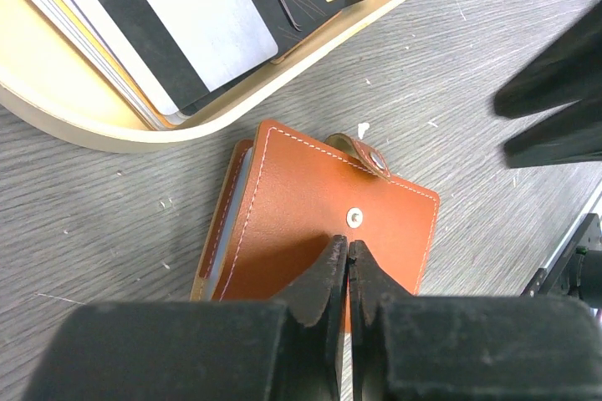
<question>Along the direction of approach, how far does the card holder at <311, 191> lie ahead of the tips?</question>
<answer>Approx. 0.011 metres.</answer>
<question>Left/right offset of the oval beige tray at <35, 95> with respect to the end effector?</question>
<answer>0.063 metres to the left, roughly.</answer>
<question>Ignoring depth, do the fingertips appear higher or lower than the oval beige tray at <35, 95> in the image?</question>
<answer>In the image, the fingertips appear lower than the oval beige tray at <35, 95>.</answer>
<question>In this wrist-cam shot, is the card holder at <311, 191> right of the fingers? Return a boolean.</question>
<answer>False</answer>
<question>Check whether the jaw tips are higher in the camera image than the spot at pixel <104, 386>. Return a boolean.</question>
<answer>True.</answer>
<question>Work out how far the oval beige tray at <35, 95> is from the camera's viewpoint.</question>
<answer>The depth is 0.074 metres.</answer>
